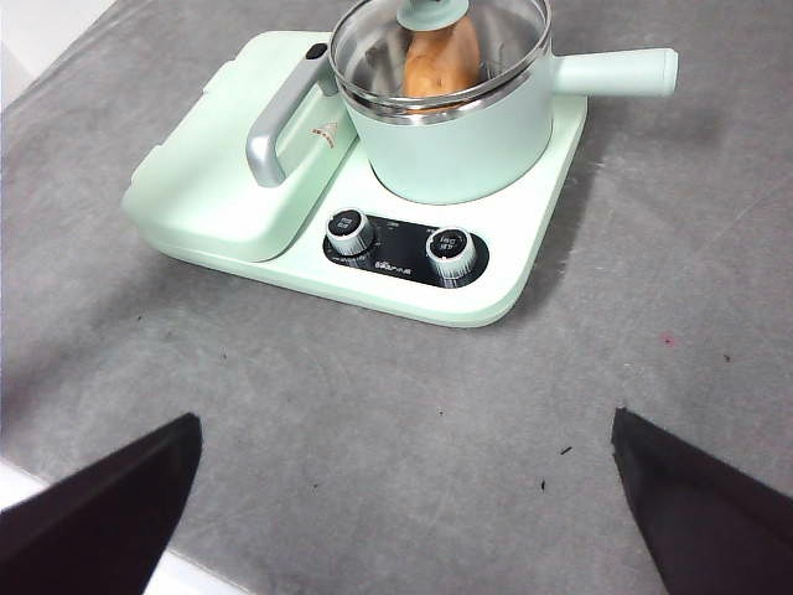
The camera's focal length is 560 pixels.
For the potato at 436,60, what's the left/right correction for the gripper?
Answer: right 0.021 m
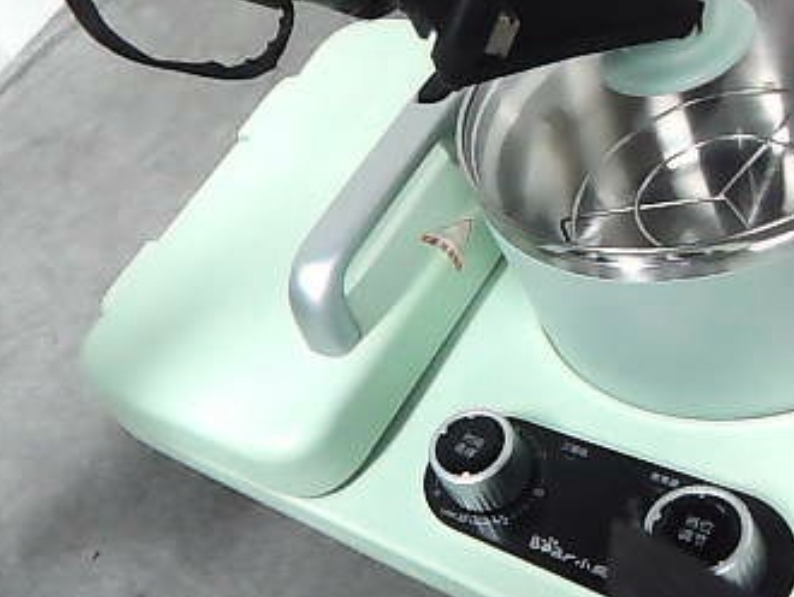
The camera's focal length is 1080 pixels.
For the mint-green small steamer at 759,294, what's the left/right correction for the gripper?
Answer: right 0.145 m
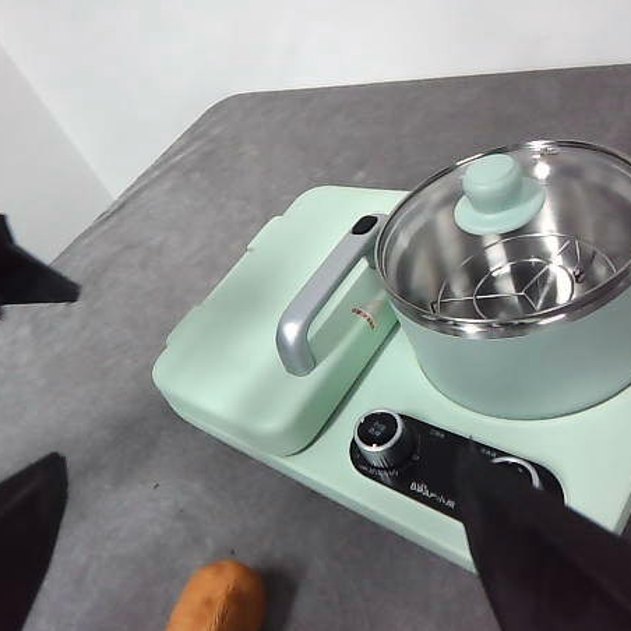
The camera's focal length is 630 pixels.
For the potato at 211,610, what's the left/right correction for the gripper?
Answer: left 0.032 m
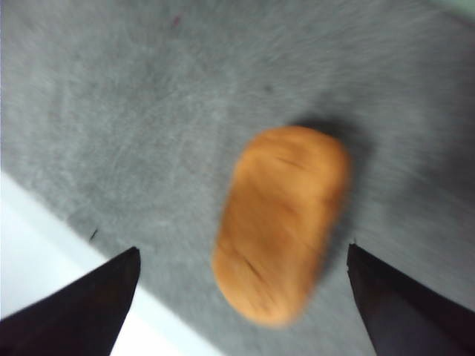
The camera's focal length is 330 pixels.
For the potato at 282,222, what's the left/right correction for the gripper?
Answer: right 0.014 m
